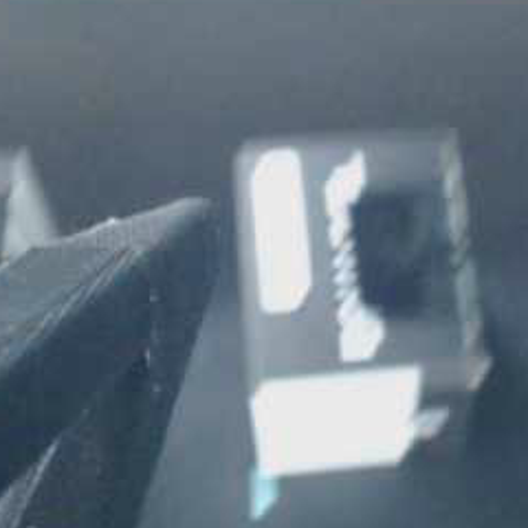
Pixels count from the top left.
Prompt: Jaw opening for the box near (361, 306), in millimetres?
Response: 51 millimetres.

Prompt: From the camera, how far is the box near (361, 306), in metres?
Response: 0.307 metres.

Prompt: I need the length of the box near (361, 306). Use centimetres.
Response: 8.0 centimetres.

